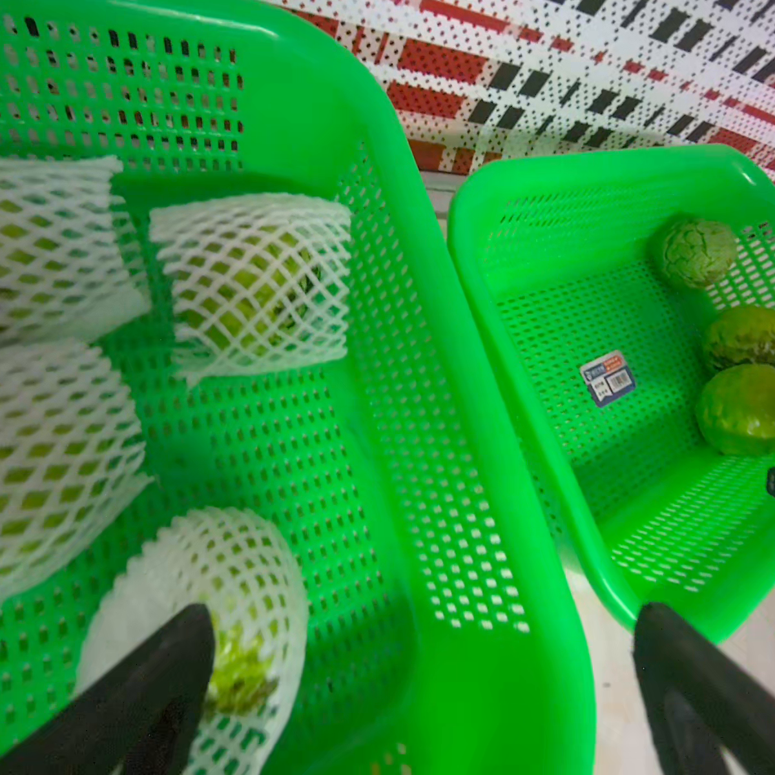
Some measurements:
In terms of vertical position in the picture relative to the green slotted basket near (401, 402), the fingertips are further down.
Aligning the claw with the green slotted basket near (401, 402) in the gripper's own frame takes 12mm to the left and 29mm down.
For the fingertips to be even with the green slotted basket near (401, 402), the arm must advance 147mm.
